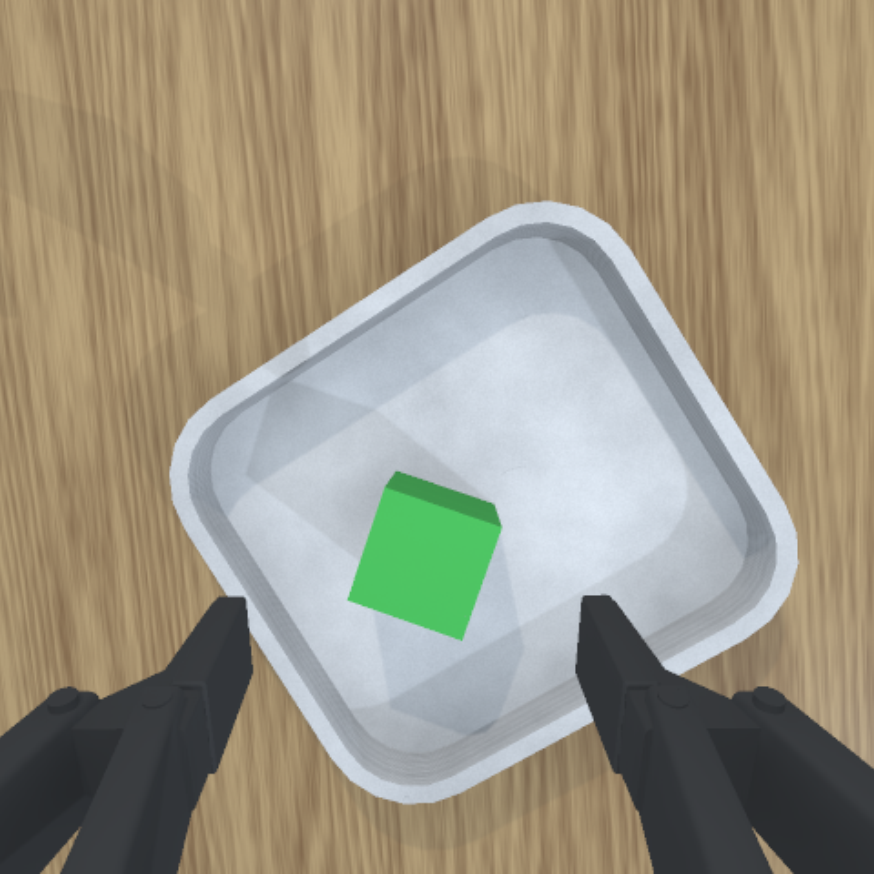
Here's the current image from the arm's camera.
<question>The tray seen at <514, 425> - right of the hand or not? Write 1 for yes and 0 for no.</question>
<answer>1</answer>
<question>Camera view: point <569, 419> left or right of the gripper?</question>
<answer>Horizontally, point <569, 419> is offset from the gripper to the right.</answer>
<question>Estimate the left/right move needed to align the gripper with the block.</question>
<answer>The horizontal offset in the image from the tool tip to the block is 0.004 m to the right.</answer>
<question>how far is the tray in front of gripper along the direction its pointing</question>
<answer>To be level with the tray, the gripper must still advance 0.095 m.</answer>
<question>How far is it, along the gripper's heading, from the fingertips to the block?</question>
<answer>The remaining forward travel before the fingers are even with the block is 0.053 m.</answer>
